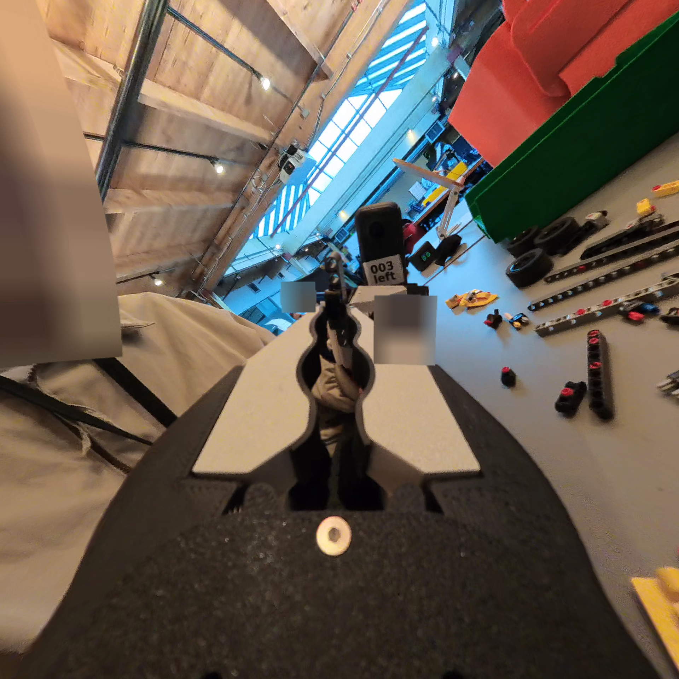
So how far away from us is the point at (6, 450) in this picture (millimeters)? Say it as you would aloud.
=> Two hundred twenty-four millimetres.
So how far away from us is the point at (116, 642) in this picture (millimeters)? Say it as you would aloud.
=> Thirty-nine millimetres.
So how far away from us is the point at (206, 24) in this picture (millimeters)? Say it as you would aloud.
=> Two thousand six hundred eighty-three millimetres.
